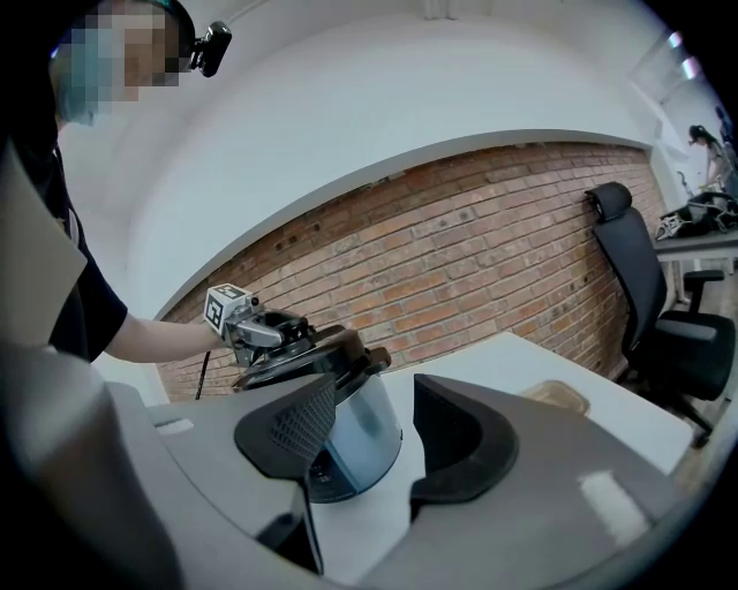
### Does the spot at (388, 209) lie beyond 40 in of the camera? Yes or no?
No

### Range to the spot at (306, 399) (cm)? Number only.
7.5

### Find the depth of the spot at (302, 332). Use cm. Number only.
29.6

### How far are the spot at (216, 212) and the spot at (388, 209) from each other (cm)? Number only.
77.1

